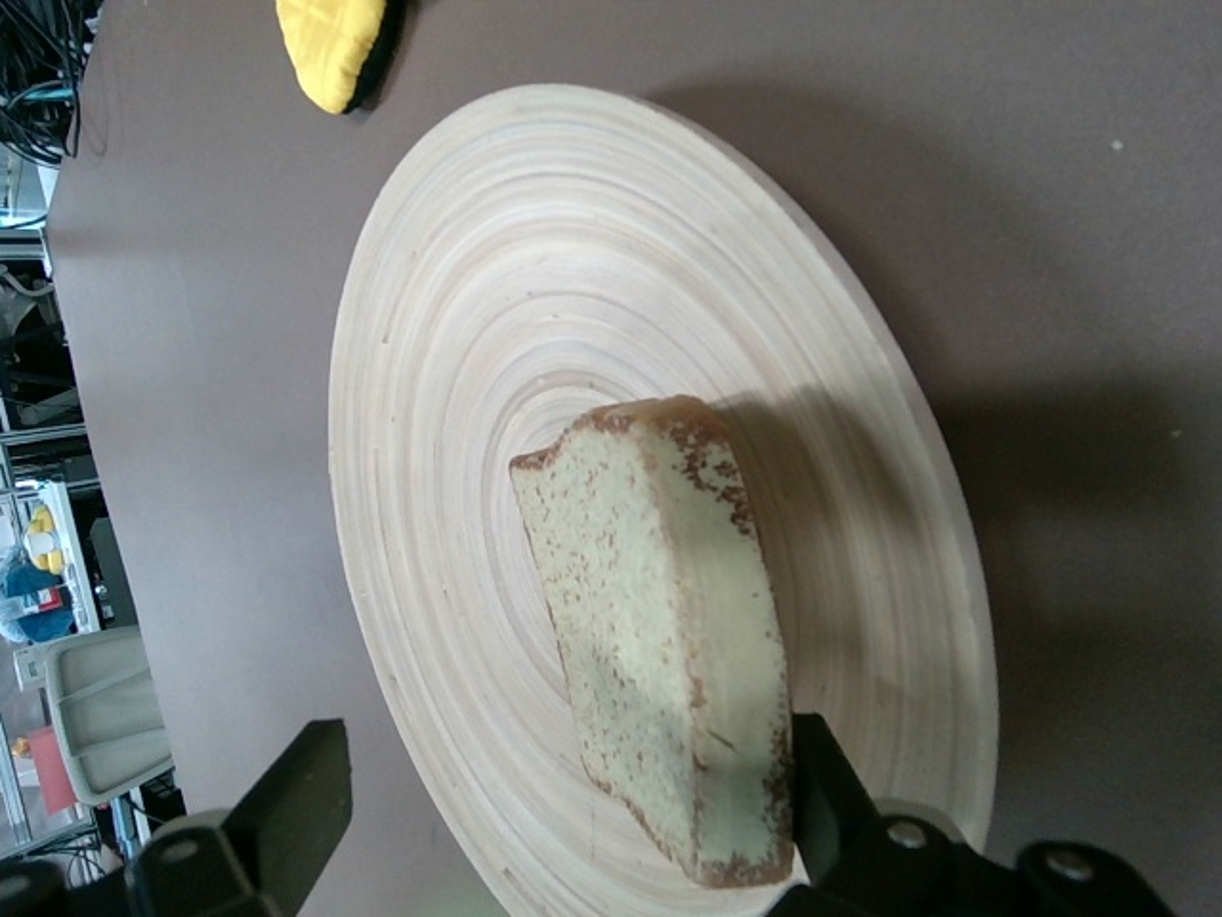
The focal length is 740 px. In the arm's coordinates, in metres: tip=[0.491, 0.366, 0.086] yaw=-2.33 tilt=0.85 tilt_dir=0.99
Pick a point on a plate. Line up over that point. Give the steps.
Plate: pixel (569, 253)
Where the gripper would land: (631, 696)
Error right in the image ≈ -0.072 m
Error up in the image ≈ 0.104 m
Image right, in the arm's axes = (cos(yaw), sin(yaw)) = (cos(-2.33), sin(-2.33)) = (-0.688, -0.725)
Image up, in the arm's axes = (-sin(yaw), cos(yaw)) = (0.725, -0.688)
Move = error right · image right + error up · image up = -0.072 · (-0.688, -0.725) + 0.104 · (0.725, -0.688) = (0.125, -0.019) m
Target = tip + move = (0.491, 0.366) + (0.125, -0.019) = (0.616, 0.347) m
Length of the move = √(0.125² + (-0.019)²) = 0.126 m
Lined up already (within 0.02 m)? 0.126 ≥ 0.02, so no
